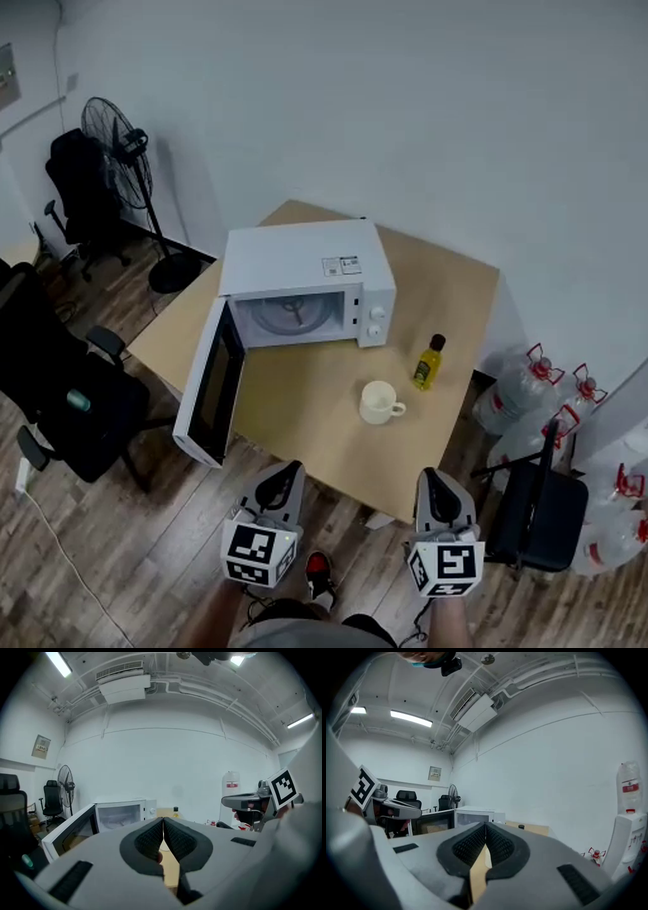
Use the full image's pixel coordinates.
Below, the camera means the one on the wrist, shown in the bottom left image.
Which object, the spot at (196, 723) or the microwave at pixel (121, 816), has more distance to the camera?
spot at (196, 723)
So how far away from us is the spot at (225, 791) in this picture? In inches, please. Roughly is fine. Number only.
43
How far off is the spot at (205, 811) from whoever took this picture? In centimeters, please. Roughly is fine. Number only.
115
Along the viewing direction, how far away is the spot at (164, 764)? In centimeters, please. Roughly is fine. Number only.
118
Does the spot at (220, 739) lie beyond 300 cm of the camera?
no
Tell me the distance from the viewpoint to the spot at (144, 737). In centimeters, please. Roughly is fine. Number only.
120
